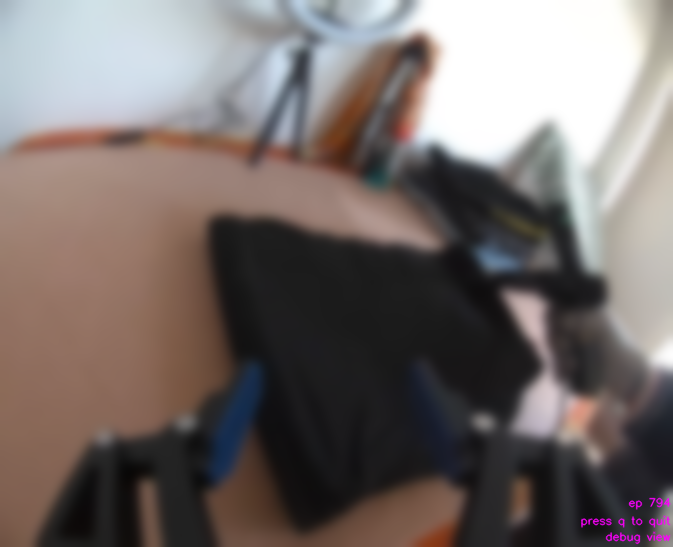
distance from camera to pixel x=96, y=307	16.1 centimeters
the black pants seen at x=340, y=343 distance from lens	21.8 centimeters
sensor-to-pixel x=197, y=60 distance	35.2 centimeters
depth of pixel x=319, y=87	46.8 centimeters
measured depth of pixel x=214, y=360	17.9 centimeters
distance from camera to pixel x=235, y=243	24.6 centimeters
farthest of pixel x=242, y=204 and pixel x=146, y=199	Pixel x=242, y=204
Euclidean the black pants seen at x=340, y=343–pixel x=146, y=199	25.3 centimeters
